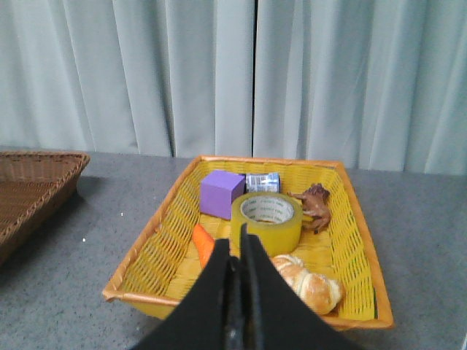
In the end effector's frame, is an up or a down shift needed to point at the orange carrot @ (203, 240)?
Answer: Shift down.
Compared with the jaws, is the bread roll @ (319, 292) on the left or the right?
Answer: Confirmed: right.
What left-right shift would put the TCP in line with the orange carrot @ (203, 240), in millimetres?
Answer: Roughly 45 millimetres left.
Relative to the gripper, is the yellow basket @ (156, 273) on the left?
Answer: Yes.
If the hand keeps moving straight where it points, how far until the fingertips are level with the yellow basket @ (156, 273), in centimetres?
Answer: I'd say 27.4 centimetres.
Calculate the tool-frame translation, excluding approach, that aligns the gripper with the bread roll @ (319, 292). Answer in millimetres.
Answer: Shift 92 millimetres right and 196 millimetres down.
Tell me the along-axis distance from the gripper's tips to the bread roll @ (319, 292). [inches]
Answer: Estimated 8.9 inches.
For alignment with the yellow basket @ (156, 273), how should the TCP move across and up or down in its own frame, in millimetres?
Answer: It's 98 millimetres left and 211 millimetres down.
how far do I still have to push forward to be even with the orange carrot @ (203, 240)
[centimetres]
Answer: 33.6 centimetres in the pointing direction.
